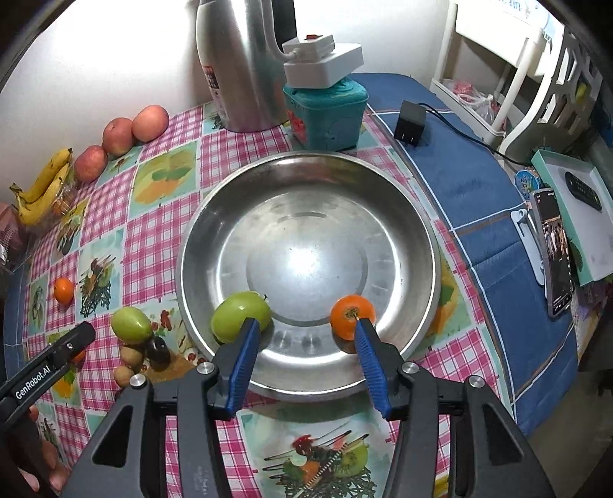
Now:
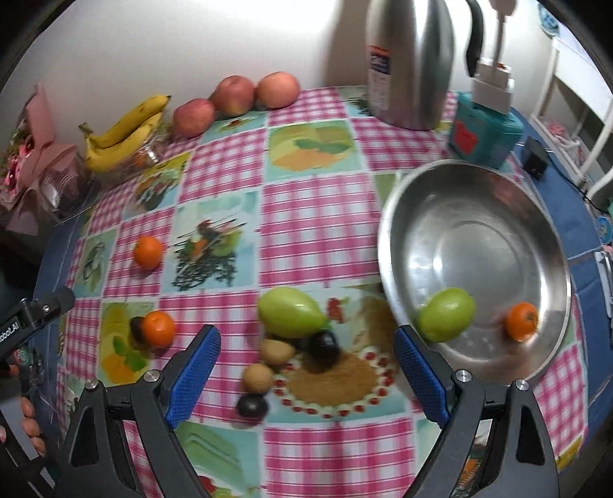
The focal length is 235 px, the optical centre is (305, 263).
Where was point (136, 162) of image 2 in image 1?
[55, 211]
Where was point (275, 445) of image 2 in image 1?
hidden
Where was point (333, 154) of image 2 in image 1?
[176, 180]
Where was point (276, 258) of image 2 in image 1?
[131, 283]
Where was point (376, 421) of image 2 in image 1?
hidden
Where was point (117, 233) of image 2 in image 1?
[48, 277]
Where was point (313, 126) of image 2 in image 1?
[170, 154]
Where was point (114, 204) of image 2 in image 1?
[45, 251]
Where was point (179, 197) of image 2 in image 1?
[80, 240]
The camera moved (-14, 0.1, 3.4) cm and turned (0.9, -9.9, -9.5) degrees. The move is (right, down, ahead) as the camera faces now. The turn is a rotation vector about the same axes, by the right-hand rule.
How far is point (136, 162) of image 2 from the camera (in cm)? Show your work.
Match in image 1: (55, 211)
Lens distortion: too large to triangulate
Depth by eye ≈ 31.7 cm
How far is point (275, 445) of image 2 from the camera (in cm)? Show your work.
Match in image 1: hidden, so can't triangulate
Depth by eye ≈ 15.3 cm
